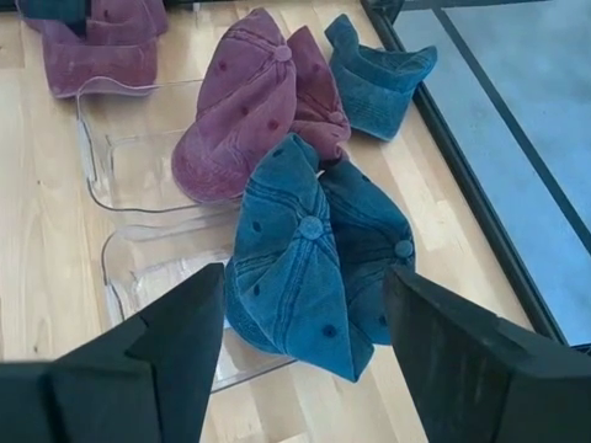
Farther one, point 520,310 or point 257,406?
point 520,310
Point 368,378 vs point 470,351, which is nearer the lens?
point 470,351
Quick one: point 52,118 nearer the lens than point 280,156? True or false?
false
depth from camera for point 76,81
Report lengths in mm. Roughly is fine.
roughly 510 millimeters
